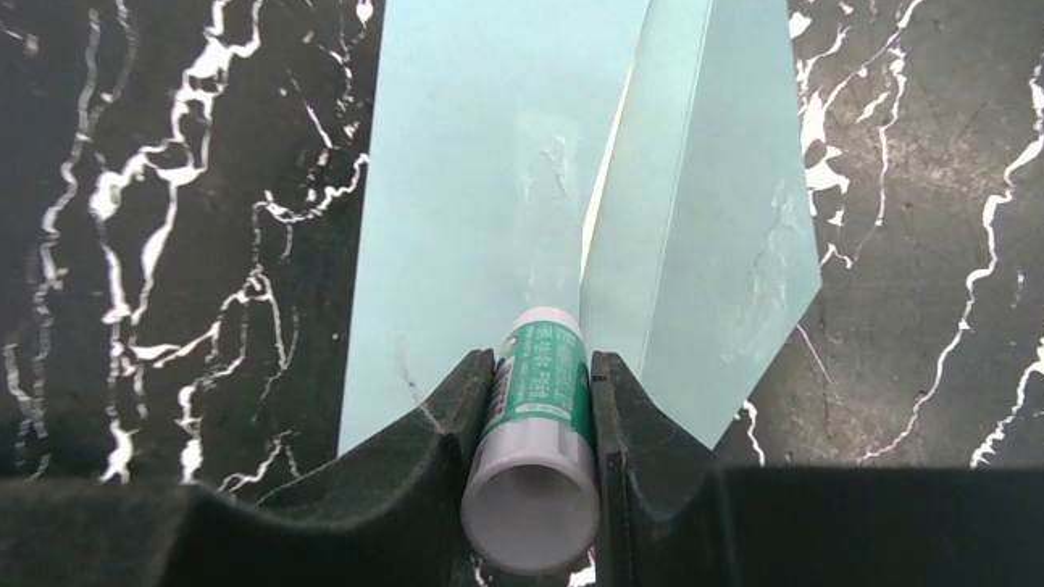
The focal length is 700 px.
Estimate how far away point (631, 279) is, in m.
0.245
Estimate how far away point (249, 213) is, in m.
0.267
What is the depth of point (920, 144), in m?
0.224
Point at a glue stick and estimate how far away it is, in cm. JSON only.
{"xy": [533, 503], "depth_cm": 10.5}
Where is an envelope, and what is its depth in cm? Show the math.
Pixel: (589, 173)
Opposite edges: (370, 171), (802, 171)
Size in the image = 802 - 370 = 432 px
Physical size ≈ 15.1 cm
Distance = focal length · physical size / size in the image = 700 · 15.1 / 432 = 24.5 cm
